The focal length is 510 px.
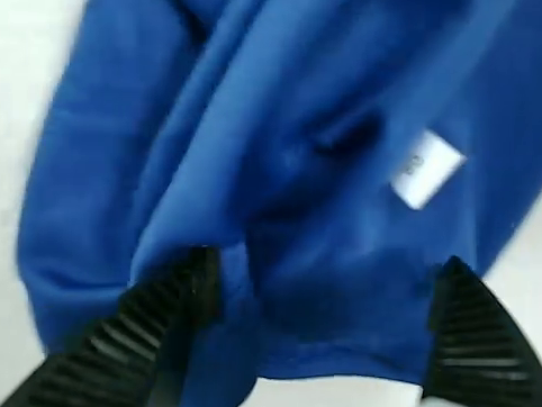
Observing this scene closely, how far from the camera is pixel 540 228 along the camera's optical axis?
160mm

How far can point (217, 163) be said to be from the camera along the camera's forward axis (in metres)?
0.121

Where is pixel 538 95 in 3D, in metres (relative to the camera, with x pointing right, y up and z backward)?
(0.070, 0.029, -0.138)

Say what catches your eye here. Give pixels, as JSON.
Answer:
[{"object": "white tag", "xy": [424, 168]}]

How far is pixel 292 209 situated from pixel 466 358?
60mm

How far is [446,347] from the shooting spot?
9.5 cm

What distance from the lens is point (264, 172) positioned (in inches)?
5.20

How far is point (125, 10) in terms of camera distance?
0.400 ft

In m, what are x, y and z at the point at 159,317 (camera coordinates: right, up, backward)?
(-0.023, -0.023, -0.102)

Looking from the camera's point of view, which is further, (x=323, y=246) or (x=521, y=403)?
(x=323, y=246)

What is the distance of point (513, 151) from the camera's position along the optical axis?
14.3cm

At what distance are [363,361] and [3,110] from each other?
13.1 centimetres

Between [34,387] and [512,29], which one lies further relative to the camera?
[512,29]

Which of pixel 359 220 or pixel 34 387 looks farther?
pixel 359 220

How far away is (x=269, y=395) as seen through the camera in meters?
0.188

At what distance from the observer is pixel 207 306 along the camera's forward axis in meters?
0.123

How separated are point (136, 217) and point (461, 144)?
9.2cm

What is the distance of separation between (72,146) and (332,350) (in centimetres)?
9.7
